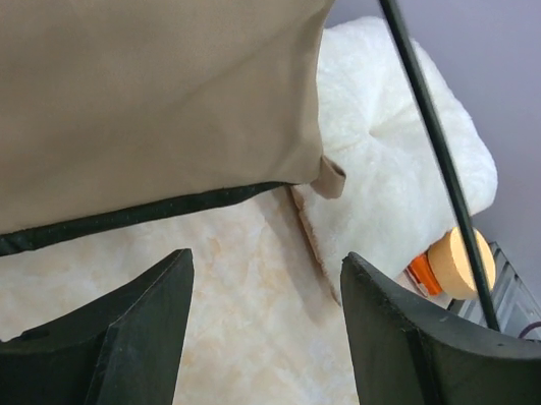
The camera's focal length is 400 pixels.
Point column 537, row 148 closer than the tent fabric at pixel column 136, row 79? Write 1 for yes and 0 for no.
0
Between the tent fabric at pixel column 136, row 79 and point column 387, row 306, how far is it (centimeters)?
13.8 cm
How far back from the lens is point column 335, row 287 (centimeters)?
42.8 cm
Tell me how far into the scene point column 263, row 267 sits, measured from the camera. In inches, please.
17.2 in
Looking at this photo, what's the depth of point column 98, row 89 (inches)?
6.6 in
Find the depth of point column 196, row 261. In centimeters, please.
39.3 cm
